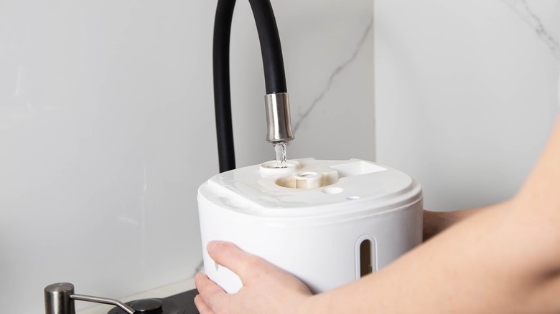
<question>So how long's the white humidifier at pixel (312, 219)? Give it in cm. A rough figure will do. Reply in plain English.</question>
<answer>close to 20 centimeters</answer>
<question>Let me know the length of the faucet spray nozzle at pixel (278, 118). Give it in cm. A rough figure will do. Reply in plain English.</question>
<answer>I'd put the faucet spray nozzle at pixel (278, 118) at 5 centimeters.</answer>
<question>Who is nearer to the camera, the white humidifier at pixel (312, 219) or the faucet spray nozzle at pixel (278, 118)? Reply in plain English.</question>
<answer>The white humidifier is the nearer one.</answer>
